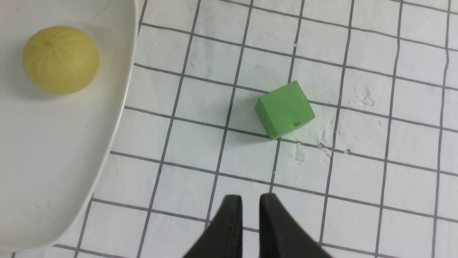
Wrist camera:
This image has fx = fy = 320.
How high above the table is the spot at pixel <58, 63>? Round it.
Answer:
4 centimeters
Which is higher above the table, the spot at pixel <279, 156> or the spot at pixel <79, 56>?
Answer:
the spot at pixel <79, 56>
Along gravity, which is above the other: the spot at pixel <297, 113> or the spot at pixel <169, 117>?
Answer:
the spot at pixel <297, 113>
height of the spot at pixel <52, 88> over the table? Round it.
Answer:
3 centimeters
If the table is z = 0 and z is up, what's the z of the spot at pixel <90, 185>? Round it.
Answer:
2 centimeters
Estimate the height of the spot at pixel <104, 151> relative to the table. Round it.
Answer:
2 centimeters
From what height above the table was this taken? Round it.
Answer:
28 centimeters
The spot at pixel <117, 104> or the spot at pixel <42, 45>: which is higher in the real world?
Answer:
the spot at pixel <42, 45>
